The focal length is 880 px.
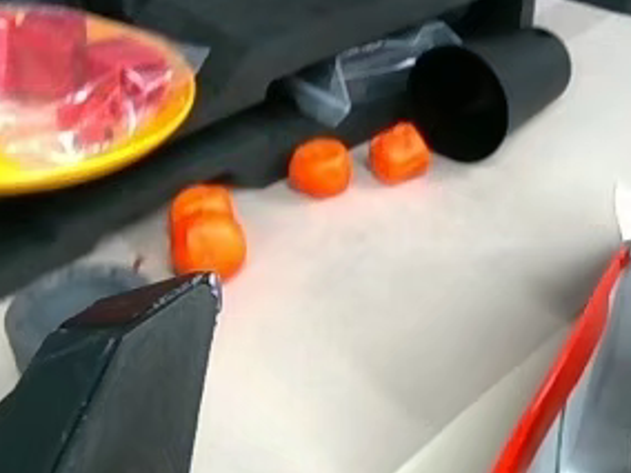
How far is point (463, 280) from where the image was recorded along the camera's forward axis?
47.5cm

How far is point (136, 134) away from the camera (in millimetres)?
461

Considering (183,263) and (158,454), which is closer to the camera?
(158,454)

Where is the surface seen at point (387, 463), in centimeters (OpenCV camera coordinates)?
(3.1, 9.7, 37.0)

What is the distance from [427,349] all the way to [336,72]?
21.6cm

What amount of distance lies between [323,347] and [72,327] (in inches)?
14.03

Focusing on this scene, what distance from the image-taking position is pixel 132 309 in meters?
0.09

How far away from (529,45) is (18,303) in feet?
1.23

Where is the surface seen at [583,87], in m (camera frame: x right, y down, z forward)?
(0.209, -0.117, 0.668)

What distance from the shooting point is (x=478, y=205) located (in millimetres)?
537

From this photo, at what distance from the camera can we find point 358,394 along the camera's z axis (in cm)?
40.7

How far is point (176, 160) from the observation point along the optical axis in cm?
52.3

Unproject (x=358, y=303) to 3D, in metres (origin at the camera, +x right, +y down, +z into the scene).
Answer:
(0.023, 0.036, 0.465)

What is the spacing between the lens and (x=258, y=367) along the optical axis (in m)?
0.43

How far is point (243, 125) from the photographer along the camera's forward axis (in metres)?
0.55

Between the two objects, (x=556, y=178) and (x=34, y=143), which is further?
(x=556, y=178)

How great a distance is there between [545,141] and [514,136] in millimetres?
22

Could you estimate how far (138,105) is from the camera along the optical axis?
0.47 meters

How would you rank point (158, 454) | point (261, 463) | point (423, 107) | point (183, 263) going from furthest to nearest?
point (423, 107) > point (183, 263) > point (261, 463) > point (158, 454)

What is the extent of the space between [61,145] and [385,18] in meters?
0.24

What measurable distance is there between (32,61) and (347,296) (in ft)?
0.66

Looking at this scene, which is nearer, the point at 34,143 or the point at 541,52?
the point at 34,143

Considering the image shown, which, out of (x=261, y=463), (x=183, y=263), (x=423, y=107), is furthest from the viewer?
(x=423, y=107)
